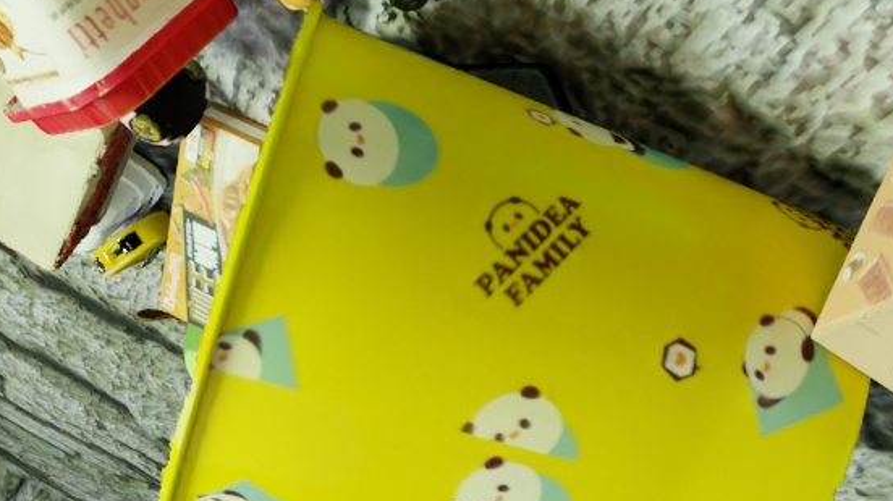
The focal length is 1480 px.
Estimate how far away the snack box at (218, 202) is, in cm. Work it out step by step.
Endpoints: (231, 112), (171, 316)
Physical span ≈ 13.3 cm
Span in pixels = √((231 − 171)² + (316 − 112)²) = 213 px
Distance = focal length × physical span ÷ span in pixels = 1480 × 13.3 ÷ 213 = 92.4 cm
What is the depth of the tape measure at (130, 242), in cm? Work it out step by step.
Endpoints: (96, 265), (170, 213)
Physical span ≈ 6.7 cm
Span in pixels = √((170 − 96)² + (265 − 213)²) = 90 px
Distance = focal length × physical span ÷ span in pixels = 1480 × 6.7 ÷ 90 = 110.2 cm
